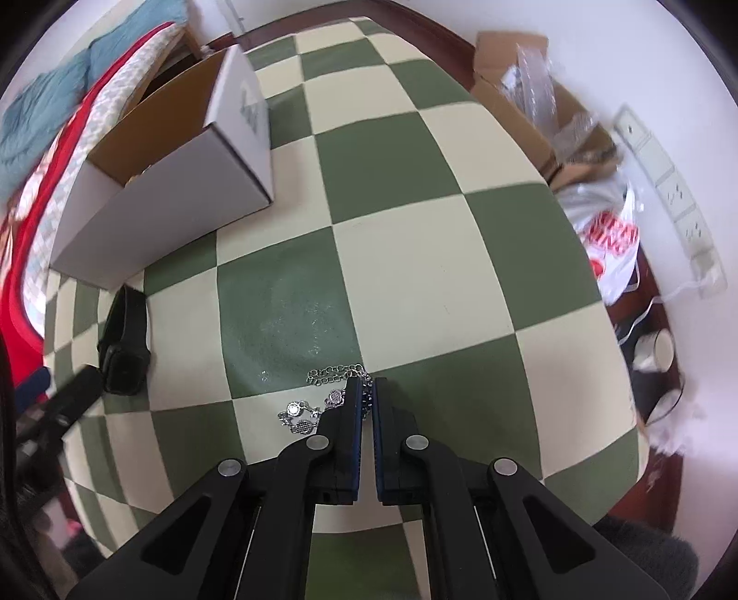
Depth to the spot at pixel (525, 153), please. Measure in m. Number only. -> 0.440
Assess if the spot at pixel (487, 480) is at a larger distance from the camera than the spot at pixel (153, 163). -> No.
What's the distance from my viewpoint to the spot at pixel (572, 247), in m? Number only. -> 0.124
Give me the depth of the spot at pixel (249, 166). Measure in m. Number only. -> 0.118
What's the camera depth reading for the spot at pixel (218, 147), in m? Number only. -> 0.098
